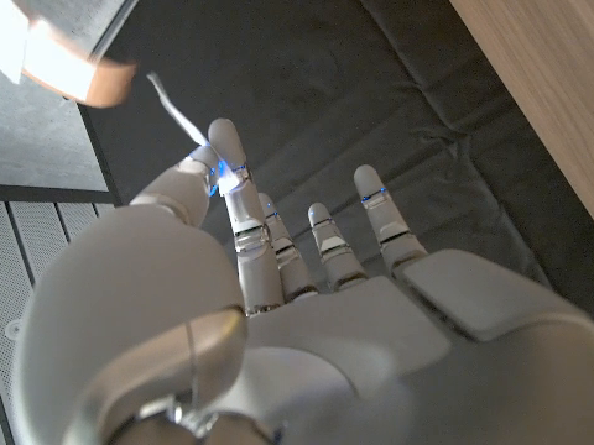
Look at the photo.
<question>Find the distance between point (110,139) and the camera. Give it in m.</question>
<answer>0.751 m</answer>
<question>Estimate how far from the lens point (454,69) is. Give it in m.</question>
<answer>0.516 m</answer>
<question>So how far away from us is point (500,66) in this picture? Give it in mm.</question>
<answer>442 mm</answer>
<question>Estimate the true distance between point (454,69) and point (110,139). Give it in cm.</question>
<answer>84.6 cm</answer>
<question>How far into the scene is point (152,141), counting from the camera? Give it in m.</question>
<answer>0.703 m</answer>
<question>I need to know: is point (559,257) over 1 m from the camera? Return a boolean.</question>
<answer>False</answer>
